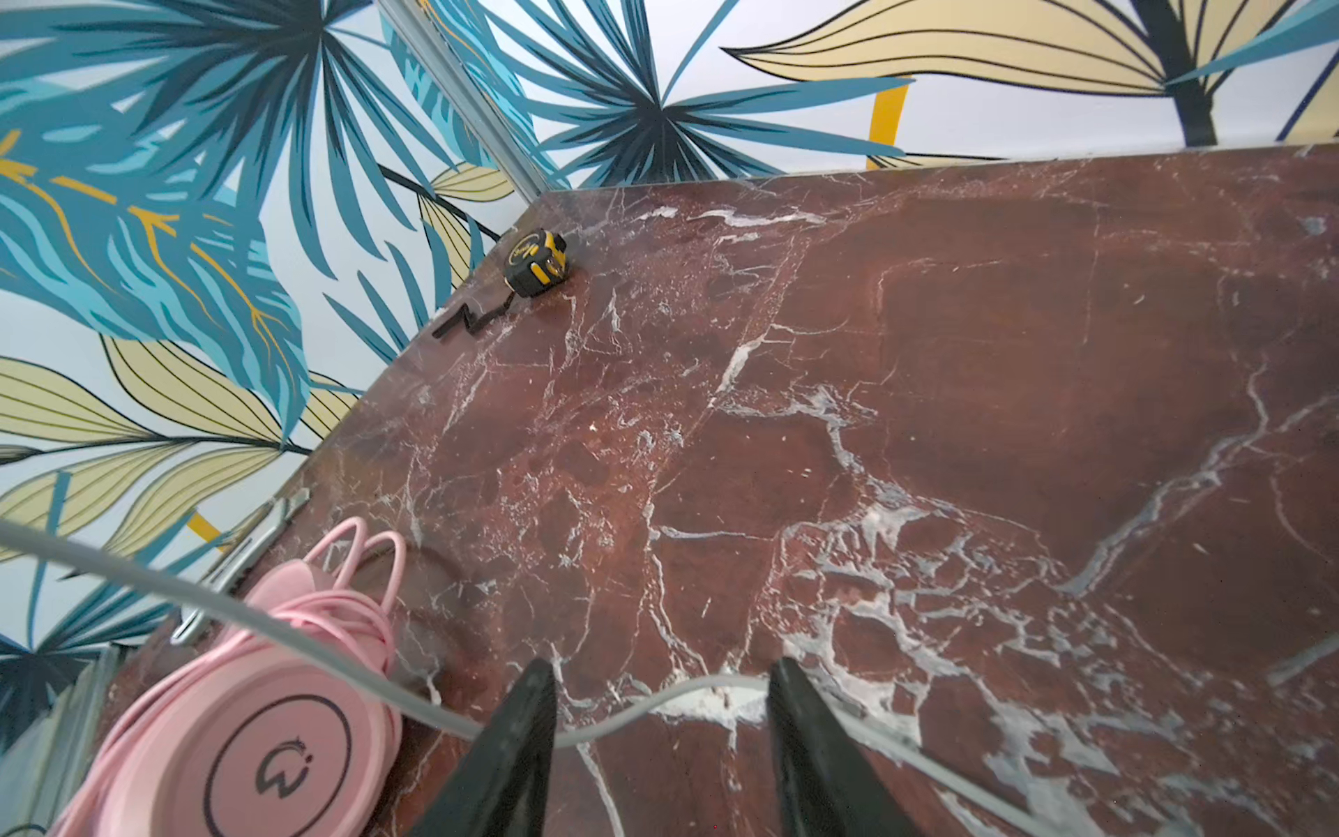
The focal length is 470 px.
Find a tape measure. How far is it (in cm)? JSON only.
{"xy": [537, 259], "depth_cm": 44.0}
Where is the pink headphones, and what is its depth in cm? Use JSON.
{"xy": [253, 748], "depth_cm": 19.9}
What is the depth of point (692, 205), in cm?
41.5
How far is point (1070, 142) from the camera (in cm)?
25.9
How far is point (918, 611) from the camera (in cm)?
16.9
